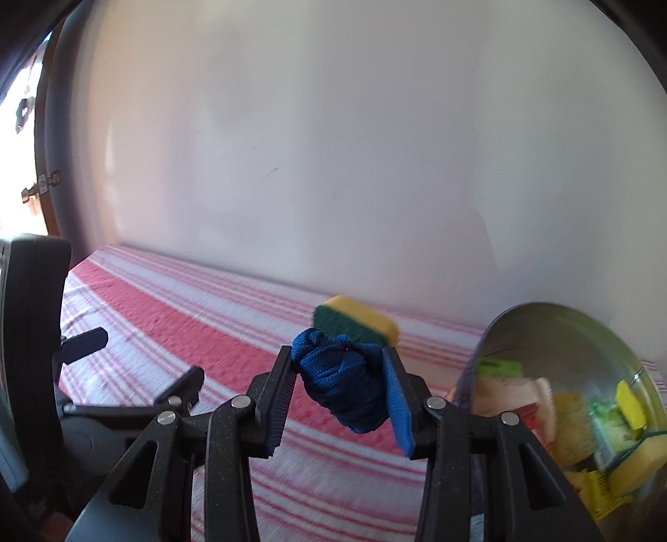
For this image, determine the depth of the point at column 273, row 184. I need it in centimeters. Approximately 30.1 centimeters
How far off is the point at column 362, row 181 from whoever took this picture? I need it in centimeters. Approximately 26.2 centimeters
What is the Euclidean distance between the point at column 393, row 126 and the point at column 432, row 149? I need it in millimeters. Approximately 45 millimeters
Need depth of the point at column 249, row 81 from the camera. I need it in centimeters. Approximately 23.2 centimeters
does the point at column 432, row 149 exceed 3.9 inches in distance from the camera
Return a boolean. True
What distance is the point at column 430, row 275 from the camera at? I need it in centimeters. Approximately 28.7 centimeters
